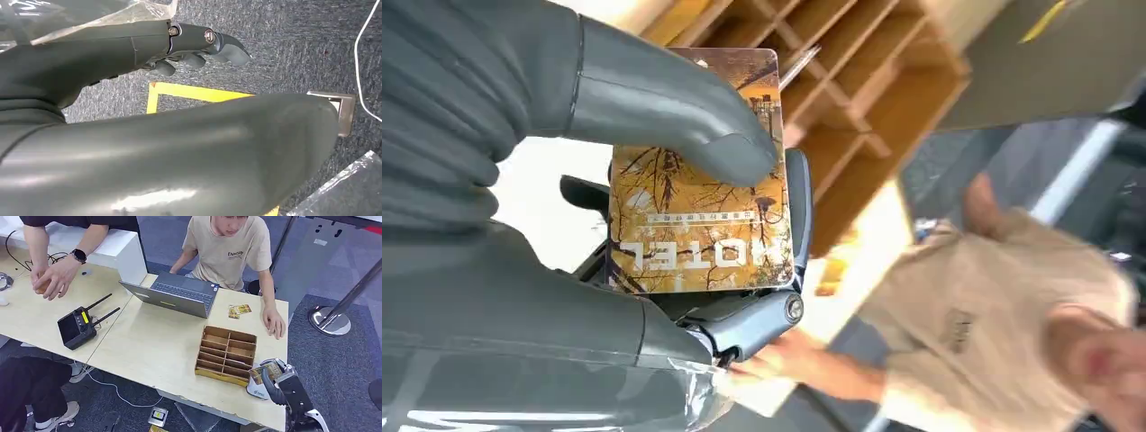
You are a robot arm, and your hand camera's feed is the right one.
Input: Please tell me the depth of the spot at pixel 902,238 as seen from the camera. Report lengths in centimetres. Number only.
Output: 61.4
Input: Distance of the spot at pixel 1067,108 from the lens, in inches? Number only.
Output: 12.6
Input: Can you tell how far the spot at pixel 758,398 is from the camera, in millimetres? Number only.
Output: 547
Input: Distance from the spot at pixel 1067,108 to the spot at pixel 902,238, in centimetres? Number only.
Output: 32.0
